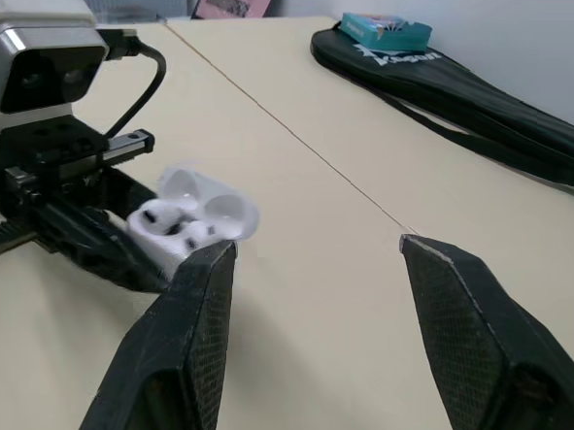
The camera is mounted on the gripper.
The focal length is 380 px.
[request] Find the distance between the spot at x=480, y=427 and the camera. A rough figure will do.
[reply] It's roughly 64 millimetres from the lens.
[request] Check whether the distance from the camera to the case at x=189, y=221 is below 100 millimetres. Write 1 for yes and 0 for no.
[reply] 0
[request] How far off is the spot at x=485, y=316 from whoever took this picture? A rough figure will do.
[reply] It's about 63 millimetres away.
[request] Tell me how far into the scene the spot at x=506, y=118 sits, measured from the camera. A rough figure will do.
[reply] The spot at x=506, y=118 sits about 517 millimetres away.
